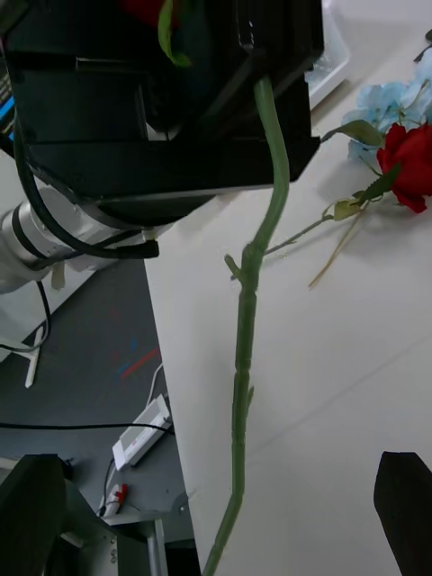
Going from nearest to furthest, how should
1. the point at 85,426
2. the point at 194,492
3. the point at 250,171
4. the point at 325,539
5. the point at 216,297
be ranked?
1. the point at 250,171
2. the point at 325,539
3. the point at 194,492
4. the point at 216,297
5. the point at 85,426

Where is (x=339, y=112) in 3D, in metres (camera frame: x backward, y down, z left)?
(-0.576, -0.291, -0.211)

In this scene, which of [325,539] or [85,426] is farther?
[85,426]

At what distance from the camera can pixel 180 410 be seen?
474mm

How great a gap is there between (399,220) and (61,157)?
1.255ft

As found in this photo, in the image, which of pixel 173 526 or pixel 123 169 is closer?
pixel 123 169

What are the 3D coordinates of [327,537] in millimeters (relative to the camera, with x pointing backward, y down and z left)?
(-291, 207, -96)

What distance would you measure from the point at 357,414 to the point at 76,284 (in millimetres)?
2919

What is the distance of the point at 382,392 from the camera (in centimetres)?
32.0

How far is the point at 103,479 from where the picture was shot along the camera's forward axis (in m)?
1.611

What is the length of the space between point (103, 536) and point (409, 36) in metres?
0.896

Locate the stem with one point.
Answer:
(246, 360)

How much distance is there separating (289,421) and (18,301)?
2971 mm

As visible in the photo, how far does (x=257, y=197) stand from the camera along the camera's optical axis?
1.981ft

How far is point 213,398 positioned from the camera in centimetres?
44.7

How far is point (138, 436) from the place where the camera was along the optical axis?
1505 millimetres

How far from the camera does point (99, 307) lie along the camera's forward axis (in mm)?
2562

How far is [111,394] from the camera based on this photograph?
6.327 feet
